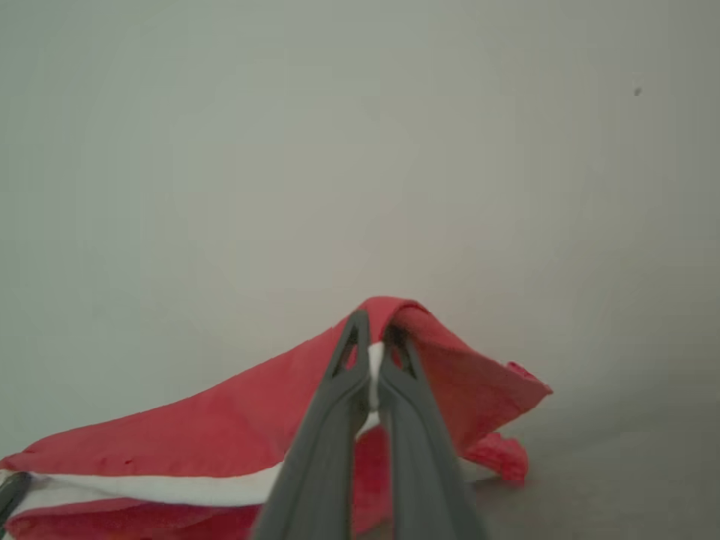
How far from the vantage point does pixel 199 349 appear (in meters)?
0.418

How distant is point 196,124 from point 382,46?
0.166 meters

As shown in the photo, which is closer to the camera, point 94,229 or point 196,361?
point 94,229

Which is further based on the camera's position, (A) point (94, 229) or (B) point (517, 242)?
(A) point (94, 229)

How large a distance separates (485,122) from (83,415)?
1.997 ft

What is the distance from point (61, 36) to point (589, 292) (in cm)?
53.0

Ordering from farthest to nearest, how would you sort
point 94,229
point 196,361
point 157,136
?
point 196,361
point 94,229
point 157,136

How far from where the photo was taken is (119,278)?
1.297 feet

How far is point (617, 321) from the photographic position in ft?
1.052

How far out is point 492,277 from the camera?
32.4 cm

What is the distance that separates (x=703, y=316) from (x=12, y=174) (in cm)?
68.7

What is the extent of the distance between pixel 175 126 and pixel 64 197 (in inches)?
5.88

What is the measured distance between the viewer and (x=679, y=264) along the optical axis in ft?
0.951

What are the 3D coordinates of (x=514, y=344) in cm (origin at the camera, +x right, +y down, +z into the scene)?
(14.9, 7.2, 34.8)

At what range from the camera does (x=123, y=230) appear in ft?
1.214

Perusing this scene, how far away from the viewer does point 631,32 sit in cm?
23.3

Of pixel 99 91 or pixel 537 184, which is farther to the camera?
pixel 99 91

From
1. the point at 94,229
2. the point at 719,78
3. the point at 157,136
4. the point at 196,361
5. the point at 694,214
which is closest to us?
the point at 719,78

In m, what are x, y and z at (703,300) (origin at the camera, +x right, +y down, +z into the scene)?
(0.299, 0.027, 0.299)

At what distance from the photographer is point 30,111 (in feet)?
1.193

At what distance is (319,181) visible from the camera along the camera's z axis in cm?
31.5

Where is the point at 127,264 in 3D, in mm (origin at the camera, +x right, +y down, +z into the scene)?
(-237, -6, 386)

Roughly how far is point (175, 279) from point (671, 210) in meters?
0.450
